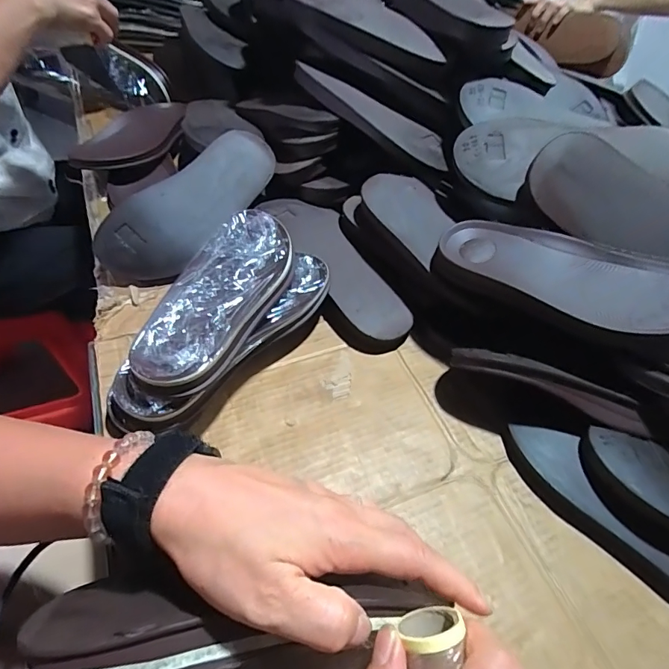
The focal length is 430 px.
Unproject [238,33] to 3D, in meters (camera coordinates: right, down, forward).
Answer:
(-0.148, -0.464, 0.663)

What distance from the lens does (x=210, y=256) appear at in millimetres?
376

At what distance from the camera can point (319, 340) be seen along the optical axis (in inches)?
16.01

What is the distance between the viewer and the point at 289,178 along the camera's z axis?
18.52 inches

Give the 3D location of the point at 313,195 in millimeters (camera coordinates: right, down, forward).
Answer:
(-23, -152, 472)

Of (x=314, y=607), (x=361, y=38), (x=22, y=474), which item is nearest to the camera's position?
(x=314, y=607)

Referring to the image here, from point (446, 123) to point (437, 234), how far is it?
0.508 feet

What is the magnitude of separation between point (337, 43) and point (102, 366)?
39.5 cm

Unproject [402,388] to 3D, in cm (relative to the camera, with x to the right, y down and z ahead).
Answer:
(6.0, 4.8, 37.8)

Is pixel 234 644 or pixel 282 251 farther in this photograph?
pixel 282 251

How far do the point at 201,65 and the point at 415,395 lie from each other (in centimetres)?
58.9

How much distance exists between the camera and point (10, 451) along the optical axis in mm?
229

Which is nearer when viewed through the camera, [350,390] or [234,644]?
[234,644]

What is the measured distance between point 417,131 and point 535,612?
1.378 ft

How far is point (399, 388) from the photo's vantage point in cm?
37.7

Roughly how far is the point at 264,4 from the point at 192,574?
25.05 inches

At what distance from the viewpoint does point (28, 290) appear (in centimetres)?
73.5

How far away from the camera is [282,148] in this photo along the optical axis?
478 millimetres

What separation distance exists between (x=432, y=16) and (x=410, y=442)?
1.286 feet

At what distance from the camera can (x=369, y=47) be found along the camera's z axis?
0.427 metres

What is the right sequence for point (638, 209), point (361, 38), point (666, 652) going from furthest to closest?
1. point (361, 38)
2. point (638, 209)
3. point (666, 652)

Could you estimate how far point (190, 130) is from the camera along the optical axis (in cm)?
49.8

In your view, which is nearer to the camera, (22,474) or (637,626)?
(22,474)
